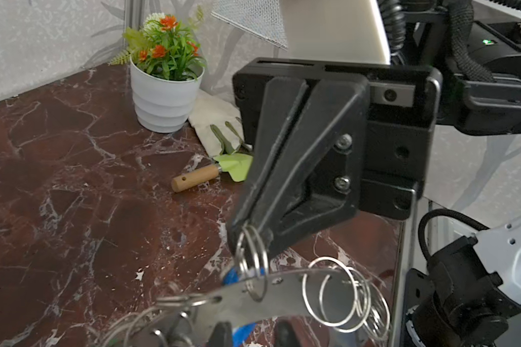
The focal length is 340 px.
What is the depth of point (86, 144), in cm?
56.9
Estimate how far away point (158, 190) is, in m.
0.538
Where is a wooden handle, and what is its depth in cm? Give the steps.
Location: (202, 175)
Opposite edges: (171, 186), (219, 170)
Size in pixels = √((219 - 171)² + (186 - 170)²) = 51 px
Physical size ≈ 8.5 cm
Depth = focal length × physical size / size in pixels = 340 × 8.5 / 51 = 56.7 cm
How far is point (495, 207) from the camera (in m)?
0.668
